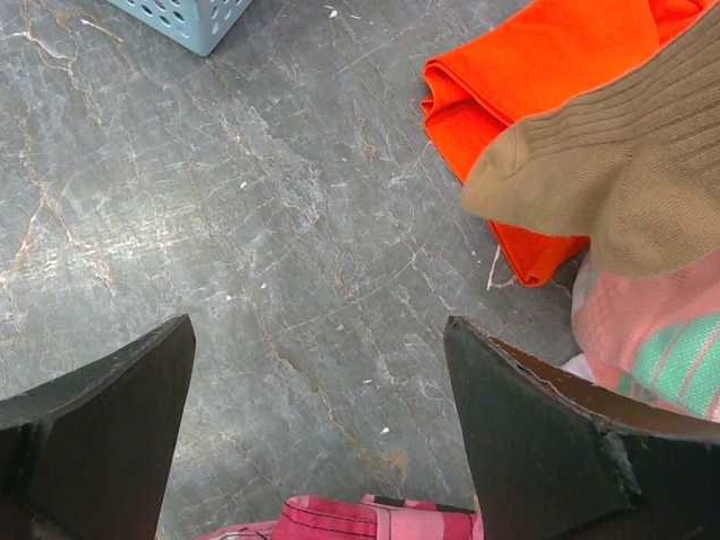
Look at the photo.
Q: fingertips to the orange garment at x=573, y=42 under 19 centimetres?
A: no
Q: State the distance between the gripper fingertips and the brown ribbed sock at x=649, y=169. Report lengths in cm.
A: Roughly 12.8 centimetres.
